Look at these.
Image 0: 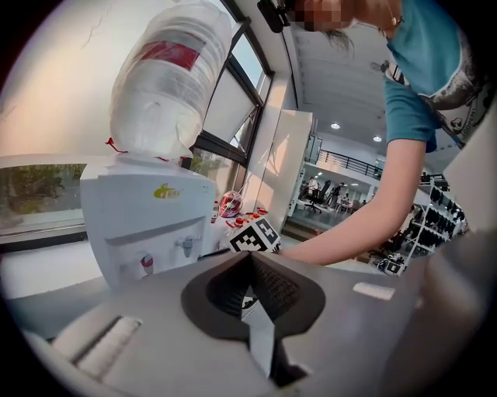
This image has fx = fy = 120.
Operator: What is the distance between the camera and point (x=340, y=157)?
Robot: 219.7 inches
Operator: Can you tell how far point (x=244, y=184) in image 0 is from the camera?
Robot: 61.1 inches
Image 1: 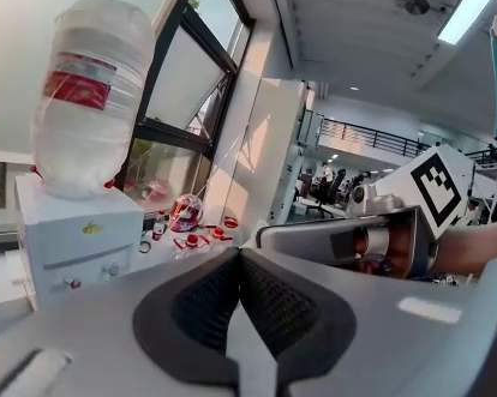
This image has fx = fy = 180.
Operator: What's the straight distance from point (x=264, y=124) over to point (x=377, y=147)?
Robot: 255.2 inches
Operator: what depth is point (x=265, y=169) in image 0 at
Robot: 57.5 inches
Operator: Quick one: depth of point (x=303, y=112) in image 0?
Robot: 46.7 inches
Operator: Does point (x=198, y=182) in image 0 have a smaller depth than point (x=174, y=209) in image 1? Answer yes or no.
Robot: Yes
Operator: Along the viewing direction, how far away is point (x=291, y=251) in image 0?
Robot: 9.0 inches
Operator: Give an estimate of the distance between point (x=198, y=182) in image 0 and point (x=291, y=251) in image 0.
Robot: 10.1 inches
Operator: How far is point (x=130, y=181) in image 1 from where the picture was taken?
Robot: 52.3 inches
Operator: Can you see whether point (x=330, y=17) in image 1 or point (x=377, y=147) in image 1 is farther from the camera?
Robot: Point (x=377, y=147) in image 1
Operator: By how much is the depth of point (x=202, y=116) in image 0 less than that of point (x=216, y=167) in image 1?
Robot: 55.2 inches
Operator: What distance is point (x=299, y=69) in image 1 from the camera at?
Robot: 93.8 inches
